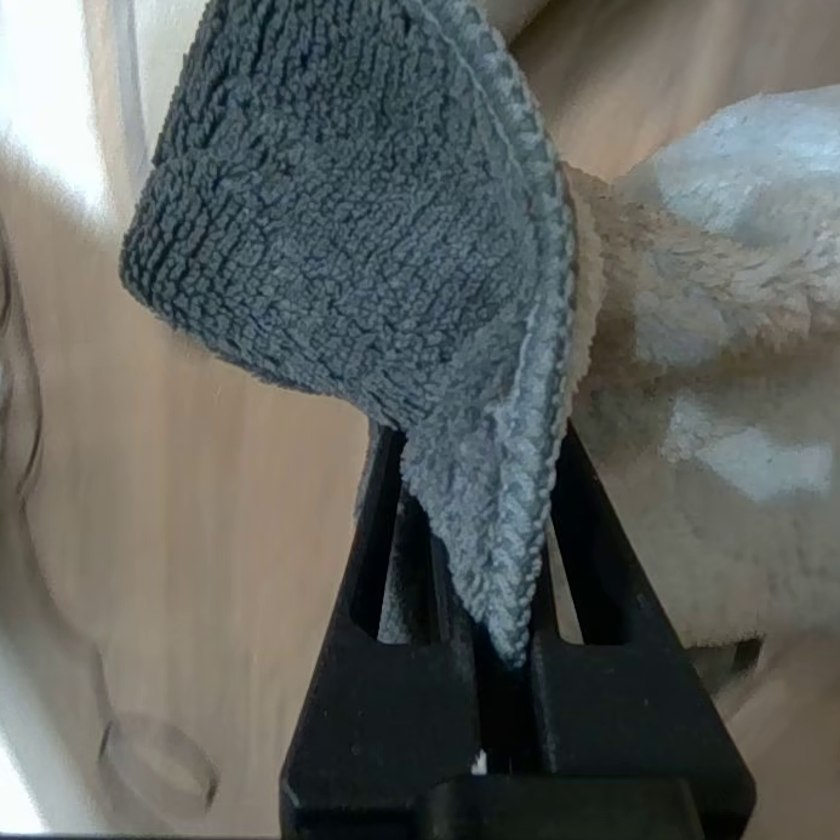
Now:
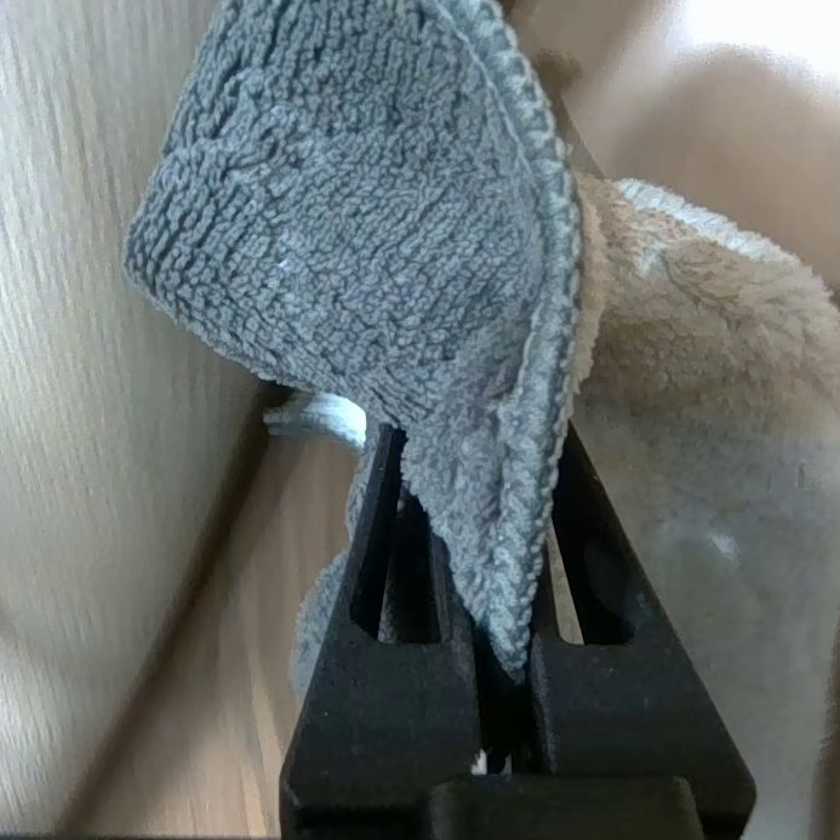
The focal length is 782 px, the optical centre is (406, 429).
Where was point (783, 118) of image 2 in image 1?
out of view
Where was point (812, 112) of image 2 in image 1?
out of view
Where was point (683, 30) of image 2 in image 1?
out of view
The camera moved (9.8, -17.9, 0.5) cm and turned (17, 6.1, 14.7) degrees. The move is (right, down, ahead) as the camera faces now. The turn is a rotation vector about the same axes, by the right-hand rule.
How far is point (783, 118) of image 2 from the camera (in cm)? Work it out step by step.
In image 1: out of view, so can't triangulate
Depth by eye ≈ 15.8 cm
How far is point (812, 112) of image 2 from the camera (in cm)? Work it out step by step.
In image 1: out of view, so can't triangulate
Depth by eye ≈ 15.4 cm
